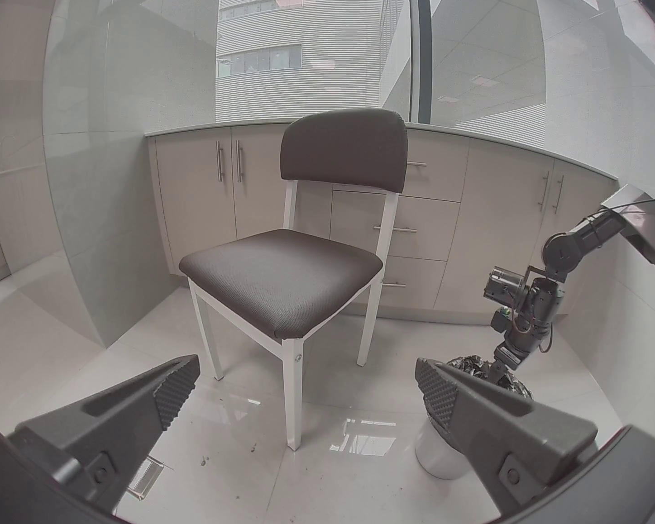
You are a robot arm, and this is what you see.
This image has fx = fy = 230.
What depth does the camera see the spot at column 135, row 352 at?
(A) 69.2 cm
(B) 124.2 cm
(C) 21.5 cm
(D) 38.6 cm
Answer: (A)
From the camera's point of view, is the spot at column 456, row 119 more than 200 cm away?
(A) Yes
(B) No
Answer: (B)
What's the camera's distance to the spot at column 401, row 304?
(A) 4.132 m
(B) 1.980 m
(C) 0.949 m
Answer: (C)
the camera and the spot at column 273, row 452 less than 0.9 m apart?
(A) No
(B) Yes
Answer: (B)
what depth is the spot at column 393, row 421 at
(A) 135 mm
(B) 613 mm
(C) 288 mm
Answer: (B)
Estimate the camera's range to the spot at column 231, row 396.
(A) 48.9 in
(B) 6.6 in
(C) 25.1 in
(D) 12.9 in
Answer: (C)
